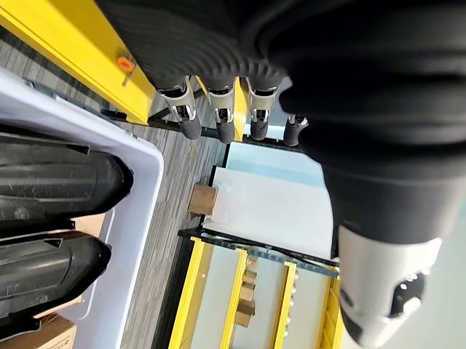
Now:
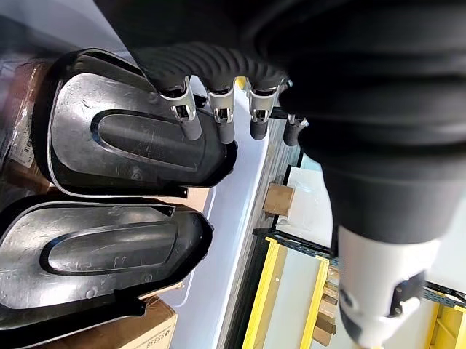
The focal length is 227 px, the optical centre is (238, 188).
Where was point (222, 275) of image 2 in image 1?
[122, 285]
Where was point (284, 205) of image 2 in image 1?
[208, 205]
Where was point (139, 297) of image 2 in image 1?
[34, 316]
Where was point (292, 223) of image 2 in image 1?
[216, 221]
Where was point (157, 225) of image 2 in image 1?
[49, 253]
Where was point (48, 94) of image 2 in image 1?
out of view
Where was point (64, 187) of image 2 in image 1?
out of view
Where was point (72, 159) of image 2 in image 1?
out of view
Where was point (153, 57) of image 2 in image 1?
on the gripper
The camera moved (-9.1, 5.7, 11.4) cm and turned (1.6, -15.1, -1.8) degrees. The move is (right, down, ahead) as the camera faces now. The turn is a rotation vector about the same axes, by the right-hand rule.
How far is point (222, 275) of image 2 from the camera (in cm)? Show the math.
Match in image 1: (122, 285)
Lens distortion: small
Corrected for the turn = (122, 285) rotated by (-1.6, 15.1, 1.8) degrees = (186, 281)
Shift in x = 186 − 222 = -36 px
Pixels from centre = 186 − 238 = -52 px
Depth = (focal length × move right − pixels from centre × move ahead) ÷ shift = (227 × (-9.1) − (-52) × 11.4) ÷ (-36) = (-2065.7 − (-592.8)) ÷ (-36) = -1472.9 ÷ (-36) = 40.9 cm
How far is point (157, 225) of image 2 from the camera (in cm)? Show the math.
Match in image 1: (49, 253)
Lens distortion: small
Corrected for the turn = (49, 253) rotated by (-1.6, 15.1, 1.8) degrees = (131, 245)
Shift in x = 131 − 157 = -26 px
Pixels from centre = 131 − 238 = -107 px
Depth = (focal length × move right − pixels from centre × move ahead) ÷ shift = (227 × (-9.1) − (-107) × 11.4) ÷ (-26) = (-2065.7 − (-1219.8)) ÷ (-26) = -845.9 ÷ (-26) = 32.5 cm
